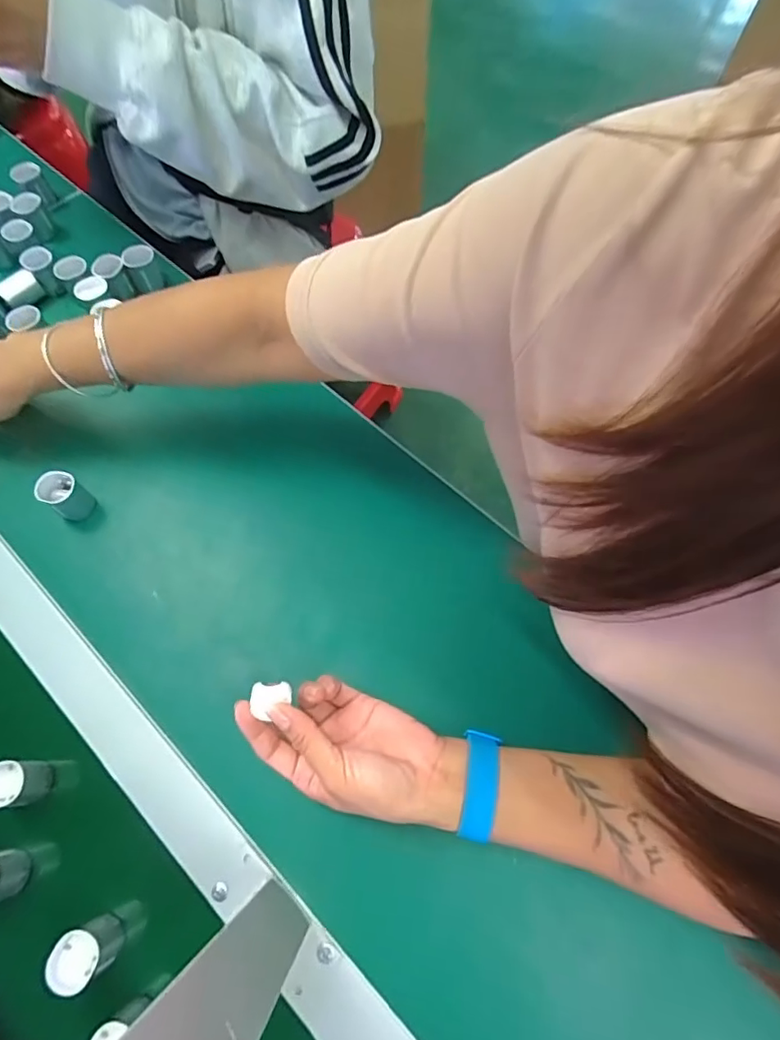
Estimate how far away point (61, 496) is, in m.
0.428
